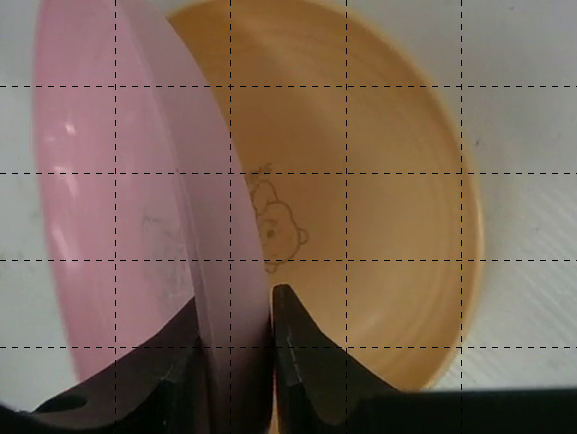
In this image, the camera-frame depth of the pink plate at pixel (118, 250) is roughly 8.6 inches.
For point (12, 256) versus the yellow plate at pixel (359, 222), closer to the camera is the yellow plate at pixel (359, 222).
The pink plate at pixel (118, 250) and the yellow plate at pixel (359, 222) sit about 4.0 inches from each other.
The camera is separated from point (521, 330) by 8.6 inches.
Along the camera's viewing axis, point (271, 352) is 4.7 inches out.
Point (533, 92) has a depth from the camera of 7.9 inches.
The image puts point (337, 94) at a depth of 9.2 inches.
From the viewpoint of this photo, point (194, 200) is 4.1 inches away.
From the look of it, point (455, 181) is 8.5 inches from the camera.
